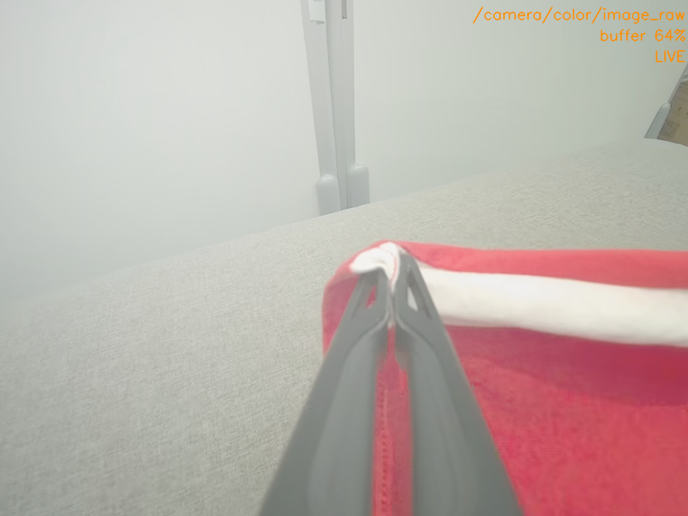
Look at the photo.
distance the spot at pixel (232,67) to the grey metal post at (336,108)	6 inches
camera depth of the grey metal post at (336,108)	19 inches
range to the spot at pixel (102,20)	12 inches
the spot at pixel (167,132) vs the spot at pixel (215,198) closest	the spot at pixel (167,132)
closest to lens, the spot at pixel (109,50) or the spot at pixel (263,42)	the spot at pixel (109,50)
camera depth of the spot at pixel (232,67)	16 inches
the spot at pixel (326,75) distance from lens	18 inches
